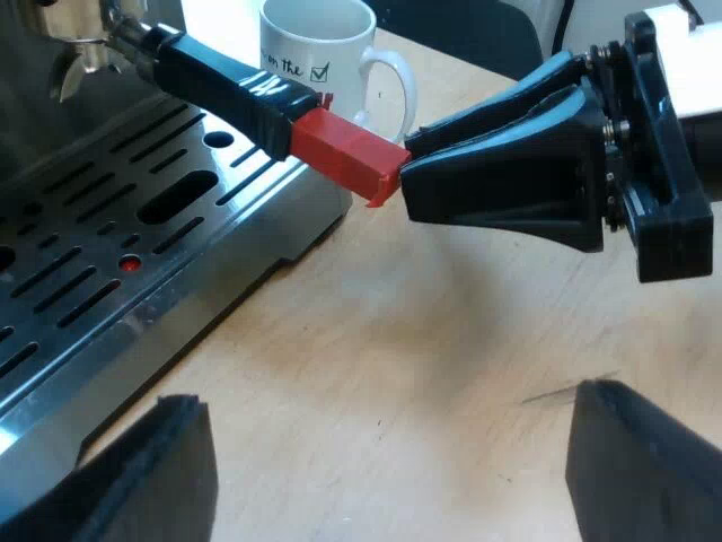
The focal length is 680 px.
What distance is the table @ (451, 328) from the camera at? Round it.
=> 42cm
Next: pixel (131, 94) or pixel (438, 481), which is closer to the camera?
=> pixel (438, 481)
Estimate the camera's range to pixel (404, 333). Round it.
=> 41cm
